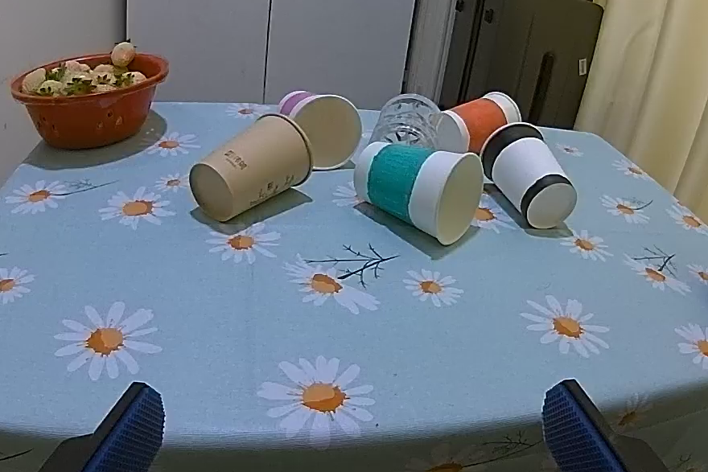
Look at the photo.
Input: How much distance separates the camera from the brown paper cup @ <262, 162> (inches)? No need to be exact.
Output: 15 inches
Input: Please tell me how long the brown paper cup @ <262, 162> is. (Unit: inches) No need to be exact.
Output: 4 inches
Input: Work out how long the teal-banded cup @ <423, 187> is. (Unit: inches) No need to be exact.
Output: 4 inches
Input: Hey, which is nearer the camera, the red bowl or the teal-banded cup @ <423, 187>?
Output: the teal-banded cup
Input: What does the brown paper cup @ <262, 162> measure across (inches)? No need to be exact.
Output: 2 inches
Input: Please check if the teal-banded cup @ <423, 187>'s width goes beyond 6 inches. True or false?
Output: false
